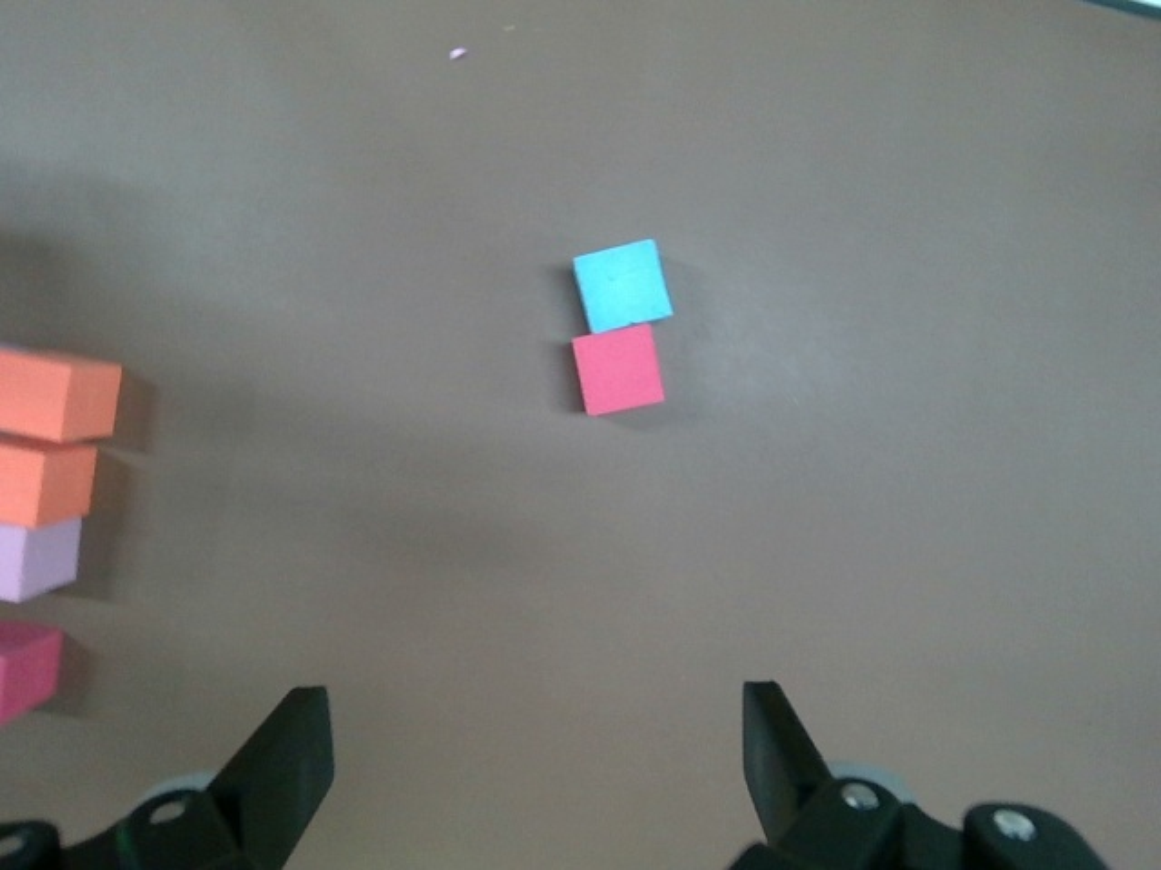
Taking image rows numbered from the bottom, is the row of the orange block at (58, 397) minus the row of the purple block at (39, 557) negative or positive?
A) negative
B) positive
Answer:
B)
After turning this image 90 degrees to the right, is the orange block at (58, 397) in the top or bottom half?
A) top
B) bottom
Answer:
A)
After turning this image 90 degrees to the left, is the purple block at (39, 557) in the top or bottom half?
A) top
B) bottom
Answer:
B)
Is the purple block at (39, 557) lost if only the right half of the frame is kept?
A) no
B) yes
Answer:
B)
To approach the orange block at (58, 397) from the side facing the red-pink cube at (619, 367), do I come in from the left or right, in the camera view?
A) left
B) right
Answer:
B)
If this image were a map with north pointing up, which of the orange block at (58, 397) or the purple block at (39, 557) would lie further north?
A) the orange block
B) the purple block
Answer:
A)
